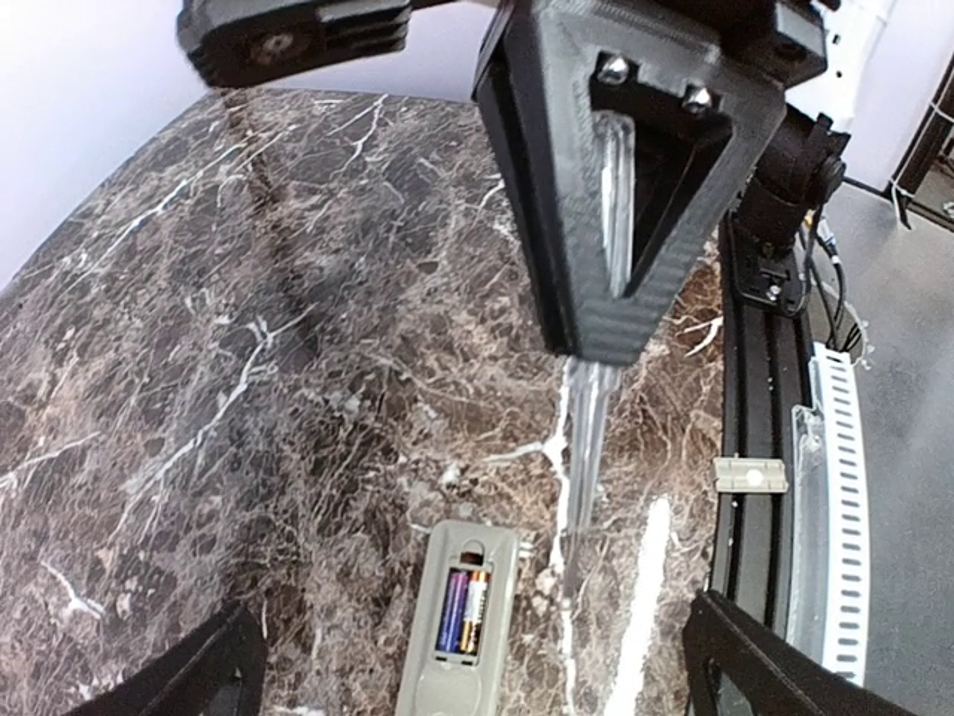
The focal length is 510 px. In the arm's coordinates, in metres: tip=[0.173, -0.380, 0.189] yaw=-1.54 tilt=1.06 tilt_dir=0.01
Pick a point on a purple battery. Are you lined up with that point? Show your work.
Purple battery: pixel (455, 600)
Where the gripper would land if lowered straight down: (468, 664)
Error right in the image: about -0.006 m
Error up in the image: about 0.034 m
Image right, in the arm's axes = (cos(yaw), sin(yaw)) = (cos(-1.54), sin(-1.54)) = (0.031, -1.000)
Image up, in the arm's axes = (-sin(yaw), cos(yaw)) = (1.000, 0.031)
Move = error right * image right + error up * image up = -0.006 * (0.031, -1.000) + 0.034 * (1.000, 0.031) = (0.034, 0.007) m
Target = tip + move = (0.173, -0.380) + (0.034, 0.007) = (0.207, -0.373) m
Length of the move = sqrt(0.034^2 + 0.007^2) = 0.035 m
Lined up (within 0.02 m)? 0.035 >= 0.02, so no
